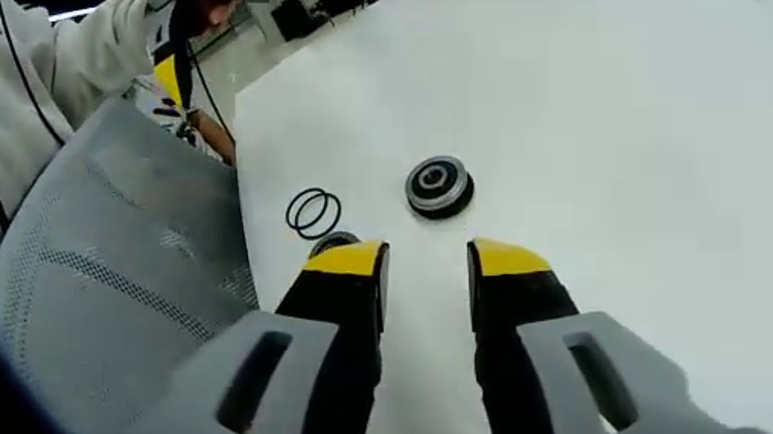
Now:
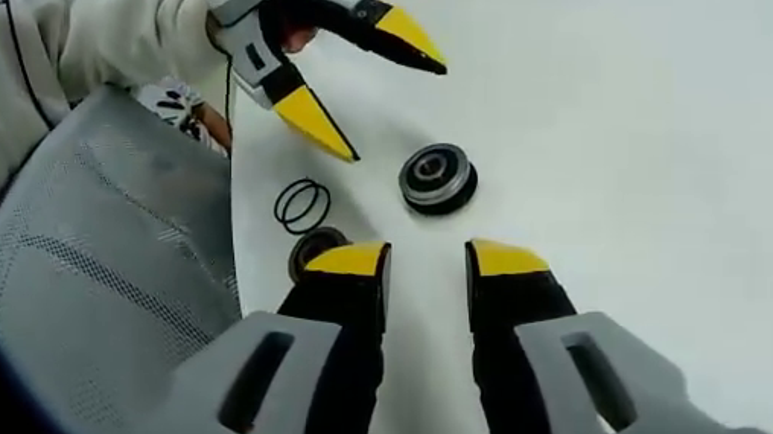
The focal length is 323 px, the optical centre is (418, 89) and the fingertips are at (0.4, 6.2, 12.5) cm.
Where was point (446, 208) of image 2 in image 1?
[447, 213]
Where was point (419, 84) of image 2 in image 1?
[415, 95]
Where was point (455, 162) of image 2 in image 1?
[455, 172]
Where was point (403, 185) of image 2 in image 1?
[409, 192]
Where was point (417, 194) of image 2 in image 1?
[421, 200]
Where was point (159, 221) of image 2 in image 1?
[162, 227]
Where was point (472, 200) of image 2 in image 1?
[470, 206]
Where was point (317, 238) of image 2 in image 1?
[330, 243]
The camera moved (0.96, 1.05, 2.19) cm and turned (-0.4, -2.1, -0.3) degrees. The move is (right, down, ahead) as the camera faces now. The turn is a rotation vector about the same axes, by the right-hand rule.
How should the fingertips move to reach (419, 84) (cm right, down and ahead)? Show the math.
Same point in image 1: (415, 95)
Lens distortion: small
With the camera's turn undone = (415, 95) rotated by (0.4, 2.1, 0.3) degrees = (427, 93)
Disparity in y = 93 - 84 = 9 px, too small to triangulate
Depth by eye ≈ 29.3 cm
Right of the camera = (x - centre x) * depth / focal length = (419 - 418) * 29.3 / 323 = 0.1 cm
Down from the camera = (y - centre y) * depth / focal length = (84 - 89) * 29.3 / 323 = -0.5 cm
Offset = (right, down, depth) - fingertips = (0.1, -0.5, 29.3) - (0.4, 6.2, 12.5) = (-0.3, -6.7, 16.8) cm
Would closing now pinch that exact spot? no
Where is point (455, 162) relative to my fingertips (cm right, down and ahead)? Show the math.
Same point in image 1: (455, 172)
Lens distortion: small
With the camera's turn undone = (455, 172) rotated by (0.4, 2.1, 0.3) degrees = (467, 170)
Disparity in x = 467 - 455 = 12 px
Pixels from centre = 467 - 418 = 49 px
Depth = (focal length * move right - pixels from centre * move ahead) / disparity = (323 * 0.96 - 49 * 2.19) / 12 = (310.08 - 107.31) / 12 = 202.77 / 12 = 16.9 cm
Right of the camera = (x - centre x) * depth / focal length = (455 - 418) * 16.9 / 323 = 1.9 cm
Down from the camera = (y - centre y) * depth / focal length = (162 - 89) * 16.9 / 323 = 3.8 cm
Offset = (right, down, depth) - fingertips = (1.9, 3.8, 16.9) - (0.4, 6.2, 12.5) = (1.5, -2.4, 4.4) cm
Would closing now pinch that exact spot? no
